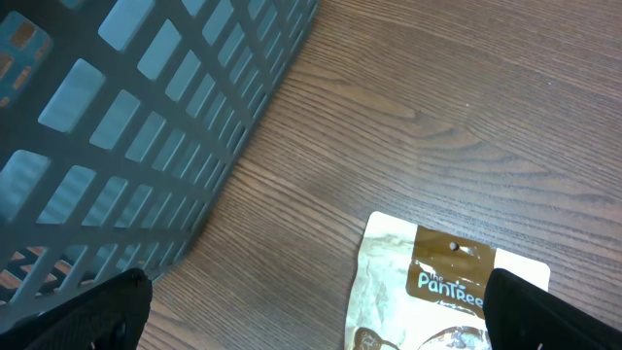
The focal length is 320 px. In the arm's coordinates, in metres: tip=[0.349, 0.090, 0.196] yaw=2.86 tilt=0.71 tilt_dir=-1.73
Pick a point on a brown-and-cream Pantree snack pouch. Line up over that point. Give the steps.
Brown-and-cream Pantree snack pouch: at (426, 267)
Going straight down, the gripper lands at: (332, 267)
Error right in the picture ≈ 0.080 m
Error up in the picture ≈ 0.001 m
Picture right, in the arm's axes = (cos(yaw), sin(yaw)) = (cos(2.86), sin(2.86)) = (-0.961, 0.278)
Picture up, in the arm's axes = (-sin(yaw), cos(yaw)) = (-0.278, -0.961)
Move = error right × picture right + error up × picture up = 0.080 × (-0.961, 0.278) + 0.001 × (-0.278, -0.961) = (-0.077, 0.021) m
New position = tip + move = (0.349, 0.090) + (-0.077, 0.021) = (0.272, 0.111) m
Length of the move = √((-0.077)² + 0.021²) = 0.080 m
Already lined up (within 0.02 m)? 0.080 ≥ 0.02, so no
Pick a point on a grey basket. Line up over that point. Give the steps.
Grey basket: at (141, 78)
Going straight down, the gripper lands at: (332, 267)
Error right in the picture ≈ -0.077 m
Error up in the picture ≈ 0.084 m
Picture right, in the arm's axes = (cos(yaw), sin(yaw)) = (cos(2.86), sin(2.86)) = (-0.961, 0.278)
Picture up, in the arm's axes = (-sin(yaw), cos(yaw)) = (-0.278, -0.961)
Move = error right × picture right + error up × picture up = -0.077 × (-0.961, 0.278) + 0.084 × (-0.278, -0.961) = (0.051, -0.102) m
New position = tip + move = (0.349, 0.090) + (0.051, -0.102) = (0.400, -0.012) m
Length of the move = √(0.051² + (-0.102)²) = 0.114 m
Already lined up (within 0.02 m)? 0.114 ≥ 0.02, so no
